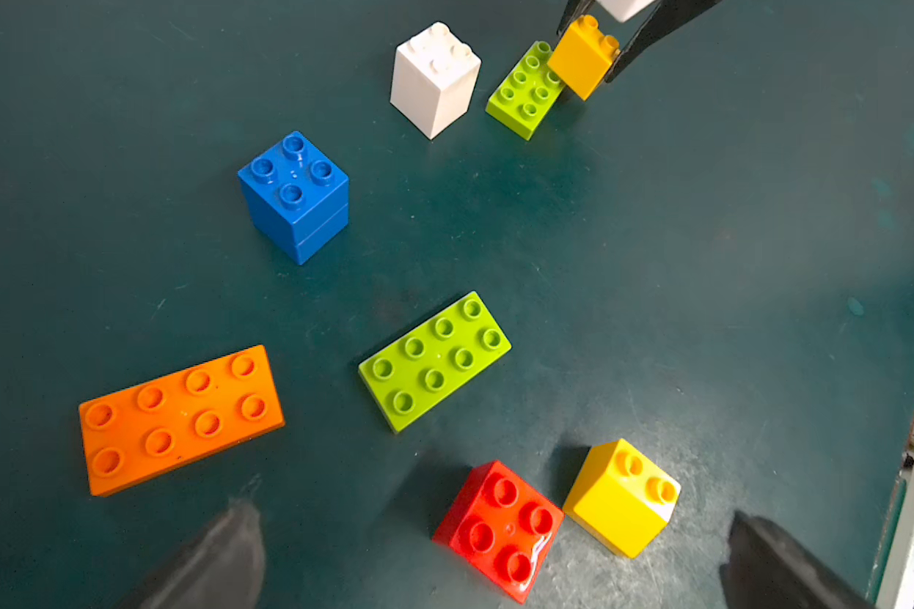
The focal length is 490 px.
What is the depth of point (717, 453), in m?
0.24
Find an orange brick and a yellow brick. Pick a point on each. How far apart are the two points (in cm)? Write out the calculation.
Orange brick: at (191, 413), depth ~ 18.5 cm
Yellow brick: at (622, 498), depth ~ 19.4 cm
Gap in the image plane ~ 16.7 cm
Depth gap = 19.4 - 18.5 = 0.9 cm
Straight-line distance = sqrt(gap in the image plane**2 + depth gap**2) = sqrt(16.7**2 + 0.9**2) = 16.7 cm
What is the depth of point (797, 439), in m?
0.26
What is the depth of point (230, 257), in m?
0.22
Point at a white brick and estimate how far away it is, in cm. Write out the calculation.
Position in the image: (436, 65)
Edges: (401, 112), (464, 44)
Size in pixels = sqrt((464 - 401)**2 + (112 - 44)**2) = 93 px
True size ~ 4.7 cm
Distance = focal length * true size / size in pixels = 490 * 4.7 / 93 = 24.8 cm
